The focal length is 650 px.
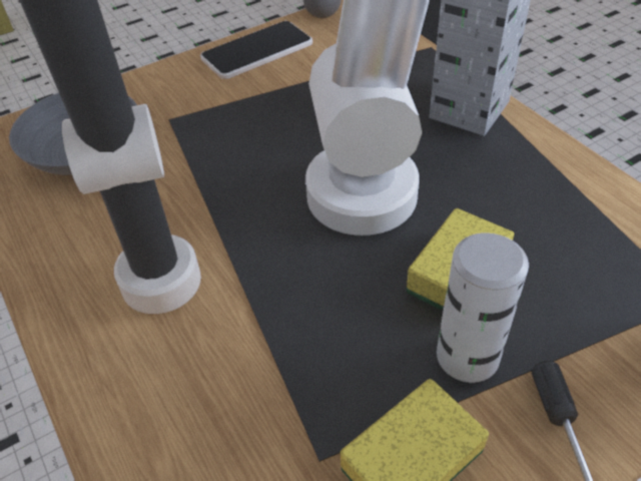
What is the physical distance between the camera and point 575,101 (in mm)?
2271

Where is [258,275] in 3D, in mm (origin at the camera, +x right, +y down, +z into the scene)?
(-60, 34, 637)

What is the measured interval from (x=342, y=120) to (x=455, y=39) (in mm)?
218

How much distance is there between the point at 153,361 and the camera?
1.896 feet

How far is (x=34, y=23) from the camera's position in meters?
0.397

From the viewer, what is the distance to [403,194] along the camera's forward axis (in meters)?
0.654

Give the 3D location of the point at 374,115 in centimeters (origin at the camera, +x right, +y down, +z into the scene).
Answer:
(4.6, -10.8, 56.5)

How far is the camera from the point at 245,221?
0.686 metres

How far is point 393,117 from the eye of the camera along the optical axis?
1.870 feet

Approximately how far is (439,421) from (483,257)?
0.428 ft

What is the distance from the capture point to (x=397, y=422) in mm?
494

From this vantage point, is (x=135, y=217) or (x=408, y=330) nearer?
(x=135, y=217)

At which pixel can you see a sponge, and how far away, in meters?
(416,441), 0.483 meters

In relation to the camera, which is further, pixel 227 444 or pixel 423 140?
pixel 423 140

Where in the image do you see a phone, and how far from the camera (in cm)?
(255,49), 90.1 cm

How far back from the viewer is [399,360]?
1.858 ft

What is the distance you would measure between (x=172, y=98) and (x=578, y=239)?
521 millimetres

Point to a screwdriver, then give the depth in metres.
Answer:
(559, 405), 0.510 metres

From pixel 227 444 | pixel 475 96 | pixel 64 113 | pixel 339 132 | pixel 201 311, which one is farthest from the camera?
pixel 64 113

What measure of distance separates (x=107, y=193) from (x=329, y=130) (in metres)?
0.193

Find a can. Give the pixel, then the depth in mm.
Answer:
(480, 305), 467 mm
